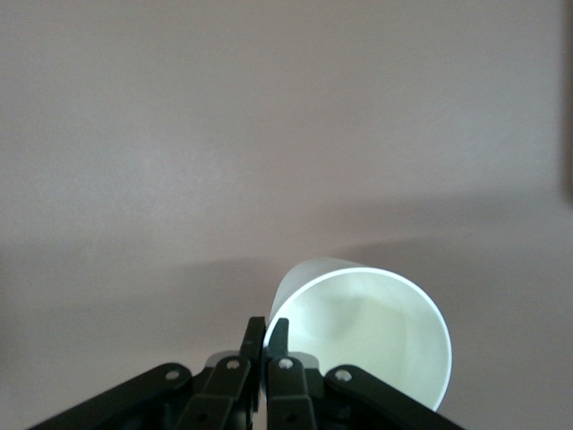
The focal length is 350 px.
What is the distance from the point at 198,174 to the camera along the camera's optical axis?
30.6 centimetres

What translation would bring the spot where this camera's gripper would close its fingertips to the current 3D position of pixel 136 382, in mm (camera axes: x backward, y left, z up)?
(58, 37, 12)

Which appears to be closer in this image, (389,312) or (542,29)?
(389,312)

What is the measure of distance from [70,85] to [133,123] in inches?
2.52

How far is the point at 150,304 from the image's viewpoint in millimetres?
315

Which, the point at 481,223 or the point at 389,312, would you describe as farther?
the point at 481,223

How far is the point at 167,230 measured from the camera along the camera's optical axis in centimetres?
31.0

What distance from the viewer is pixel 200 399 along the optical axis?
0.092 m

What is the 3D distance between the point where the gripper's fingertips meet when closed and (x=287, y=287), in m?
0.034

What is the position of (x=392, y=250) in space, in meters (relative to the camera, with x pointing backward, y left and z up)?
(-0.311, -0.093, -0.028)

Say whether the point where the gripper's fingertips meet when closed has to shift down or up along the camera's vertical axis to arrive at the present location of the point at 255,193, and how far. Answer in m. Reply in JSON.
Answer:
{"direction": "up", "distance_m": 0.084}

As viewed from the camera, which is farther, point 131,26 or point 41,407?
point 41,407

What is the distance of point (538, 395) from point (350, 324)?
240 millimetres

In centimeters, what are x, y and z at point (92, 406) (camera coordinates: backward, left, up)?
(-9.5, 5.4, -5.2)

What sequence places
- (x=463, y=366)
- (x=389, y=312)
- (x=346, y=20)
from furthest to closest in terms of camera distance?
(x=463, y=366)
(x=346, y=20)
(x=389, y=312)

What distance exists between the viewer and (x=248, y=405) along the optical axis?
11.7cm

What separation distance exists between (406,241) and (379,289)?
4.58 inches

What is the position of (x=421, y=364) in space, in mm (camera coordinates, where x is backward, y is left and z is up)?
(-169, -65, -71)

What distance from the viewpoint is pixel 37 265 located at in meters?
0.313

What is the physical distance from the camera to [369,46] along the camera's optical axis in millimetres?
298

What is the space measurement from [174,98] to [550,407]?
17.44 inches

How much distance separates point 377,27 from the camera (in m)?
0.297

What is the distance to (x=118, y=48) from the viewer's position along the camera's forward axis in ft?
0.979

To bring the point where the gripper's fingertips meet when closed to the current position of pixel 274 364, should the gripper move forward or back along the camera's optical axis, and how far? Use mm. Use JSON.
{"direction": "back", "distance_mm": 45}

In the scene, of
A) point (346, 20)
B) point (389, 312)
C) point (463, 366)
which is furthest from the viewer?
point (463, 366)

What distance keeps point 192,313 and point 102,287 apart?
8.6 cm
